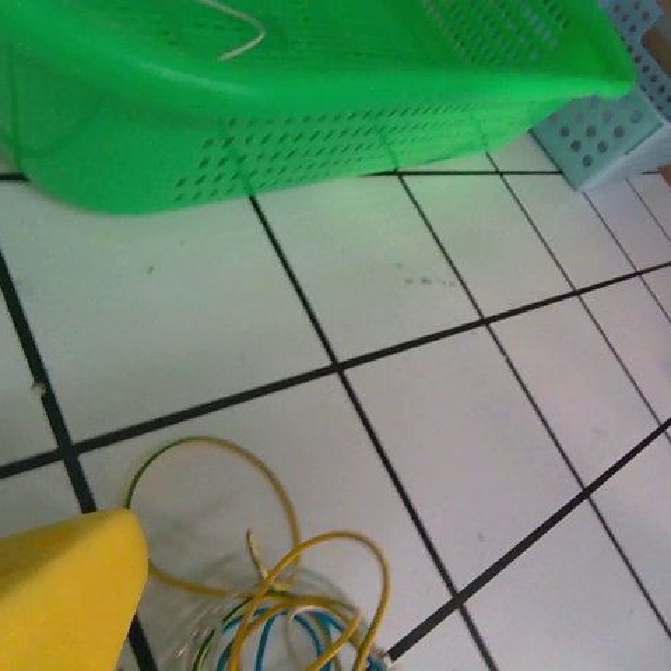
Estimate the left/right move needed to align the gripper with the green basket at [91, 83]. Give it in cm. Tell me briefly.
Approximately 6.8cm to the left.
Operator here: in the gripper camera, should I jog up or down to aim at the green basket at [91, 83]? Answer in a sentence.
It has to go up to point at the green basket at [91, 83].
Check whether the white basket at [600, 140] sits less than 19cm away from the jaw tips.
No.
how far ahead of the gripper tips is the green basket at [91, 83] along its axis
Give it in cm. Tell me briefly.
Close to 5.8cm.
